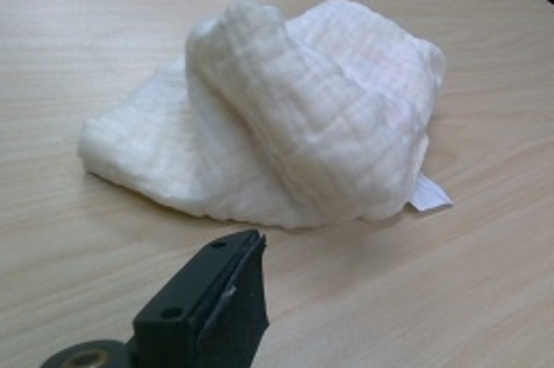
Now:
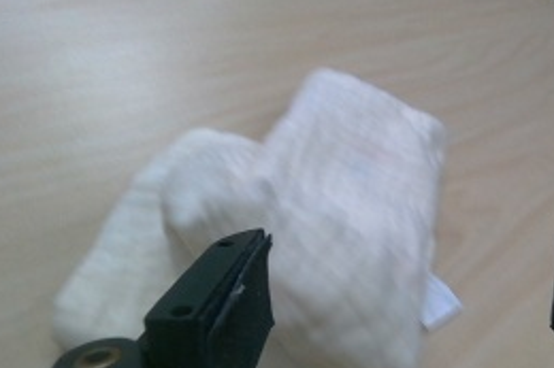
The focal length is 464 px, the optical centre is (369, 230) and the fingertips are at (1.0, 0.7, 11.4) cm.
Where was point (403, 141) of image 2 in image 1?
[405, 54]
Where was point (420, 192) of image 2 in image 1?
[418, 94]
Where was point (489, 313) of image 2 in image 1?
[478, 214]
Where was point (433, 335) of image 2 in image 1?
[423, 217]
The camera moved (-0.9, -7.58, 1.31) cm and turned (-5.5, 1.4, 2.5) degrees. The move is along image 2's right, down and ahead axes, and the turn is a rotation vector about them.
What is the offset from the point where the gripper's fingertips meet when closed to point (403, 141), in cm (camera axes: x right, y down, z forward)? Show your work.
Match in image 1: (405, 54)
Lens distortion: small
Corrected for the turn = (405, 54) rotated by (5.5, -1.4, -2.5) degrees = (386, 0)
Disparity in y = 0 - 141 = -141 px
Pixels from centre = 0 - 230 = -230 px
Depth = (focal length · move down - pixels from centre · move ahead) / disparity = (464 · (-7.58) - (-230) · 1.31) / (-141) = (-3517.12 - (-301.3)) / (-141) = -3215.82 / (-141) = 22.8 cm
Right of the camera = (x - centre x) · depth / focal length = (403 - 369) · 22.8 / 464 = 1.7 cm
Down from the camera = (y - centre y) · depth / focal length = (141 - 230) · 22.8 / 464 = -4.4 cm
From the fingertips = (right, down, depth) - fingertips = (1.7, -4.4, 22.8) - (1.0, 0.7, 11.4) = (0.7, -5.1, 11.4) cm
Would closing now pinch that exact spot? no
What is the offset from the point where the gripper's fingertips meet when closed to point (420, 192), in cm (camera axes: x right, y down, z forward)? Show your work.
Match in image 1: (418, 94)
Lens distortion: small
Corrected for the turn = (418, 94) rotated by (5.5, -1.4, -2.5) degrees = (401, 43)
Disparity in y = 43 - 192 = -149 px
Pixels from centre = 43 - 230 = -187 px
Depth = (focal length · move down - pixels from centre · move ahead) / disparity = (464 · (-7.58) - (-187) · 1.31) / (-149) = (-3517.12 - (-244.97)) / (-149) = -3272.15 / (-149) = 22.0 cm
Right of the camera = (x - centre x) · depth / focal length = (420 - 369) · 22.0 / 464 = 2.4 cm
Down from the camera = (y - centre y) · depth / focal length = (192 - 230) · 22.0 / 464 = -1.8 cm
From the fingertips = (right, down, depth) - fingertips = (2.4, -1.8, 22.0) - (1.0, 0.7, 11.4) = (1.4, -2.5, 10.6) cm
Would closing now pinch that exact spot? no
